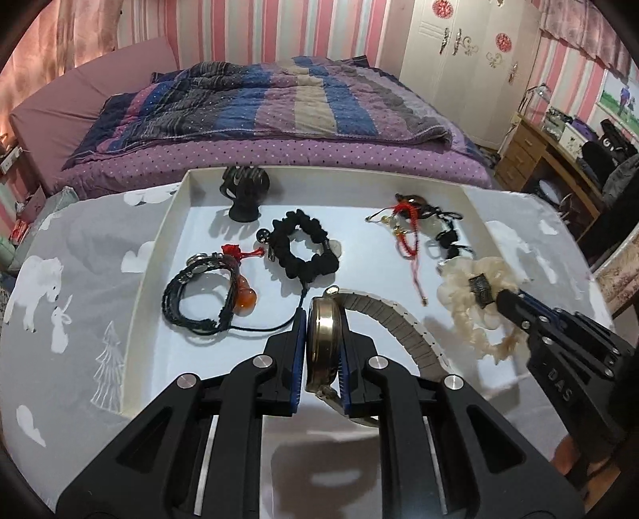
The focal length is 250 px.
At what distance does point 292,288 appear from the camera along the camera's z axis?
20.0 centimetres

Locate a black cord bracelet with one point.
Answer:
(200, 300)

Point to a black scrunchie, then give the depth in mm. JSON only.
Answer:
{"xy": [304, 248], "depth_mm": 226}

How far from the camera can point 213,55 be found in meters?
1.757

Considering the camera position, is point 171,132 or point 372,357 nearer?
point 372,357

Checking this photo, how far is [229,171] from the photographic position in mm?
212

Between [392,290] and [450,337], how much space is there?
6.8 cm

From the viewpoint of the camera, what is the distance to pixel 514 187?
66.91 inches

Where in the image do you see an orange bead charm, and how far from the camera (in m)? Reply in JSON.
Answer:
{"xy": [246, 300], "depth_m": 0.182}

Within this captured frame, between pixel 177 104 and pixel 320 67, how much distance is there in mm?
1198

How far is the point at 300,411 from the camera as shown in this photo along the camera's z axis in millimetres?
144

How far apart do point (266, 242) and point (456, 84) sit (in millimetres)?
2595

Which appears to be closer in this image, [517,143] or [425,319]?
[425,319]

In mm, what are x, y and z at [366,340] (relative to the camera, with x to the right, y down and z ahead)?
(19, 34, 92)

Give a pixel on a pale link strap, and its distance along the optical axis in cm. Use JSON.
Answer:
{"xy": [403, 331], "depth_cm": 10.8}

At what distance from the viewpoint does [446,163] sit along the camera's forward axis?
2.980 ft

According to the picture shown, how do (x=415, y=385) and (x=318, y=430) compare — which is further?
(x=318, y=430)

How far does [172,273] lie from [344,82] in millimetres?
1626

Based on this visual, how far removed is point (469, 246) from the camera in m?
0.254

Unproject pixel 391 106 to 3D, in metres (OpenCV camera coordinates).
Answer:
(0.375, -0.770, 1.080)

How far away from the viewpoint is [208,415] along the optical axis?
6.1cm

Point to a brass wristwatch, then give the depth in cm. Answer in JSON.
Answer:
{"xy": [320, 343], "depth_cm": 8.8}

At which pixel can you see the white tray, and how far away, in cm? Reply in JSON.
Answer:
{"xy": [144, 288], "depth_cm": 15.0}
